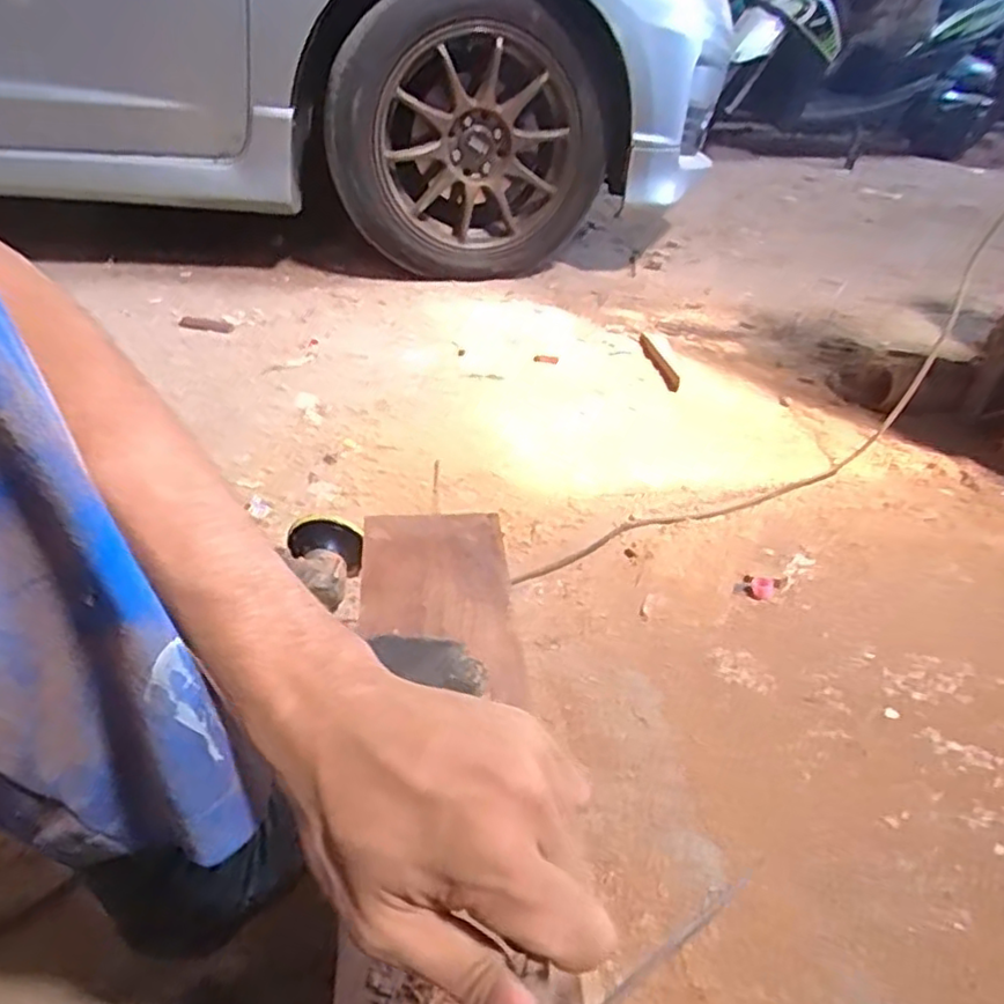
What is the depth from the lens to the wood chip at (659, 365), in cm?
148.9
